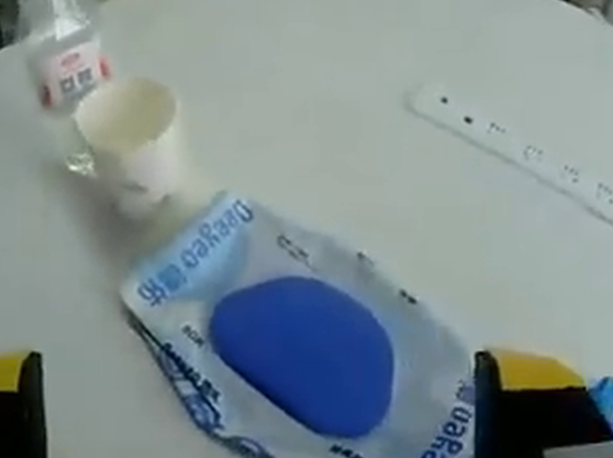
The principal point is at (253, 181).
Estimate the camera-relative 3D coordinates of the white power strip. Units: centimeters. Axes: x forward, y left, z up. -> (40.8, -17.3, 6.3)
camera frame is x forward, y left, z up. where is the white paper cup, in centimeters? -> (26.1, 7.9, 2.7)
